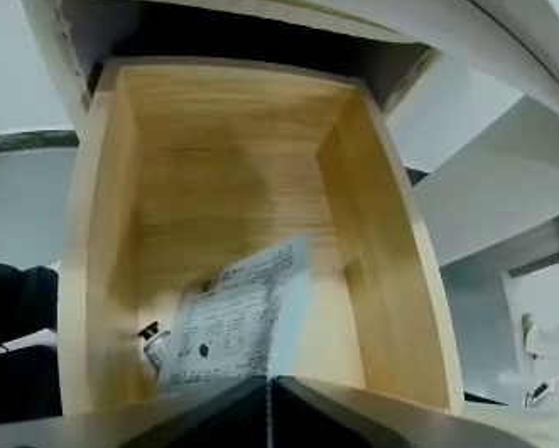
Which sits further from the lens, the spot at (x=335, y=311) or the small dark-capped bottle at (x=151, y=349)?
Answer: the spot at (x=335, y=311)
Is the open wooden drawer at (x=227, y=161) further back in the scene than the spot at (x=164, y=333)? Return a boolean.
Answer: true
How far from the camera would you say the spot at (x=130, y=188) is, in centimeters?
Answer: ~19.6 cm
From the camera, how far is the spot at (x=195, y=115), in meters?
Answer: ~0.215 m
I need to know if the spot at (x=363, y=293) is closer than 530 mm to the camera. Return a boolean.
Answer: true
